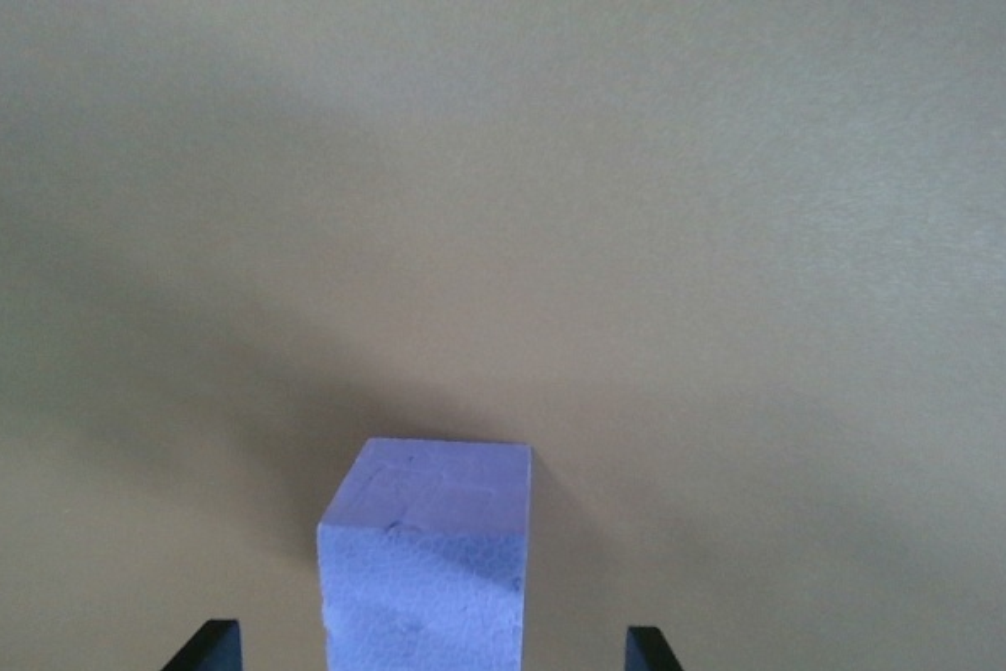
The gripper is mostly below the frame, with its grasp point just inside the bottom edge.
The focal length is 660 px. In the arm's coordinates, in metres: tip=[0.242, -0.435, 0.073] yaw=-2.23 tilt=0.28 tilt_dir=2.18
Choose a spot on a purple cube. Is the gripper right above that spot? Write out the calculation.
Purple cube: at (423, 531)
Spot straight below the gripper: (444, 610)
Error right in the image ~ -0.005 m
Error up in the image ~ 0.025 m
Image right, in the arm's axes = (cos(yaw), sin(yaw)) = (cos(-2.23), sin(-2.23)) = (-0.612, -0.790)
Image up, in the arm's axes = (-sin(yaw), cos(yaw)) = (0.790, -0.612)
Move = error right * image right + error up * image up = -0.005 * (-0.612, -0.790) + 0.025 * (0.790, -0.612) = (0.023, -0.011) m
Goal = tip + move = (0.242, -0.435) + (0.023, -0.011) = (0.265, -0.446) m
Length of the move = sqrt(0.023**2 + (-0.011)**2) = 0.025 m
Lined up (within 0.02 m)? 0.025 >= 0.02, so no
